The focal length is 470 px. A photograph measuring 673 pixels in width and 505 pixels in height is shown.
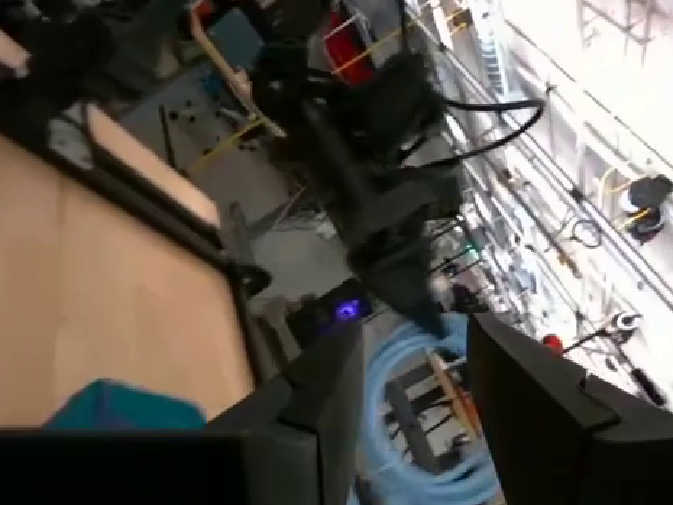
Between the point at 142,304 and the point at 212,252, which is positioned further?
the point at 212,252

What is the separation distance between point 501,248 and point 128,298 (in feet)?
15.27

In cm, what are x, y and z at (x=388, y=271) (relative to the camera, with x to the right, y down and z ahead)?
(4.0, 1.4, 35.0)

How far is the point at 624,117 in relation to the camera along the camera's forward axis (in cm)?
371.6

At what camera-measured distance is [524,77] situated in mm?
4724

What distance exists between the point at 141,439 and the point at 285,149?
1.272 feet

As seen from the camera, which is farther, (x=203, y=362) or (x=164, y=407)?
(x=203, y=362)

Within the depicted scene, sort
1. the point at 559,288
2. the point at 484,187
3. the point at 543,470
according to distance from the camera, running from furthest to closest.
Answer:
the point at 484,187
the point at 559,288
the point at 543,470

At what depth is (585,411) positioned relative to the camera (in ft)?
0.19

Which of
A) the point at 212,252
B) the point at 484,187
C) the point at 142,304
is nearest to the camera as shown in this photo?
the point at 142,304

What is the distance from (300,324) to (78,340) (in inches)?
95.73

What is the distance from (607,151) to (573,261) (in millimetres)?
1076

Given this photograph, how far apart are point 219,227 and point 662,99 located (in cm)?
371.0

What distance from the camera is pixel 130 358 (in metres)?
0.48

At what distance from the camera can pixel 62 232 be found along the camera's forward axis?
494 mm

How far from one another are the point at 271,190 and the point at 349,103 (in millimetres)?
3740

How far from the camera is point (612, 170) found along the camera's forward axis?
403.4 cm

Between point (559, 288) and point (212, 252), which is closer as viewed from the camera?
point (212, 252)

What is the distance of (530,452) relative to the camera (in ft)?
0.23

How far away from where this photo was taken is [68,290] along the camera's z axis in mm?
457

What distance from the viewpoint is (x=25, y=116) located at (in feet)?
1.59

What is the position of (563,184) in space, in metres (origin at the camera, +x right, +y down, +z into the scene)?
(2.207, -0.661, 4.372)

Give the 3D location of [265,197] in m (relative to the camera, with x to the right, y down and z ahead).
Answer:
(-0.588, -0.463, 3.978)
